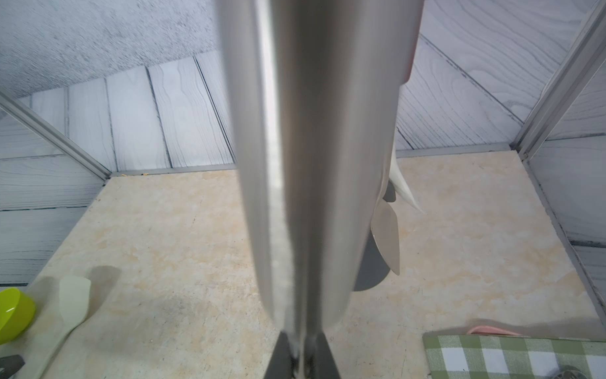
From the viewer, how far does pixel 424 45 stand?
371mm

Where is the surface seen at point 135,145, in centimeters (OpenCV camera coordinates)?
(-48.2, -11.7, 64.8)

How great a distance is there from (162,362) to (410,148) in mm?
614

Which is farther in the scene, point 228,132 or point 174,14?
point 228,132

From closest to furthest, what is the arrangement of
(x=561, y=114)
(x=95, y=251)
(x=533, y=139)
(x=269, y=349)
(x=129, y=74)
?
(x=269, y=349)
(x=561, y=114)
(x=533, y=139)
(x=129, y=74)
(x=95, y=251)

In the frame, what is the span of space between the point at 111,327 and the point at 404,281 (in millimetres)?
559

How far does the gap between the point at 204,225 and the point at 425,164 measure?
506mm

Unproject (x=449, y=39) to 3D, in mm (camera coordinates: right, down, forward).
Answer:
(227, -215, 358)

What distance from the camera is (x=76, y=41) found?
0.454 meters

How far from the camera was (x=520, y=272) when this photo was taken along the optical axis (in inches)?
12.50

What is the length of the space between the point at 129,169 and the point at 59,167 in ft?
0.529

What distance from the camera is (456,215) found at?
390mm

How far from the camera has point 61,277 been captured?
0.530 m

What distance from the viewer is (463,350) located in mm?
272

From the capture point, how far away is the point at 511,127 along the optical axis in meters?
0.434

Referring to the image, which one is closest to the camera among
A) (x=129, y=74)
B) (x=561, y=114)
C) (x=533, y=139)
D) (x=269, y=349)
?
(x=269, y=349)

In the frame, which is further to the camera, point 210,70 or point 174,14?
point 210,70

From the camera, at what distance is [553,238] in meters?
0.335

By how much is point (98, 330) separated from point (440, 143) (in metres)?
0.787

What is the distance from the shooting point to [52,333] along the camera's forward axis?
1.460 ft

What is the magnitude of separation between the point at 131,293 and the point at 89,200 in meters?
0.437

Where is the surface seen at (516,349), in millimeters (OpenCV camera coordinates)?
(266, 185, 261)

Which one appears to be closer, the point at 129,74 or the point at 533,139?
the point at 533,139
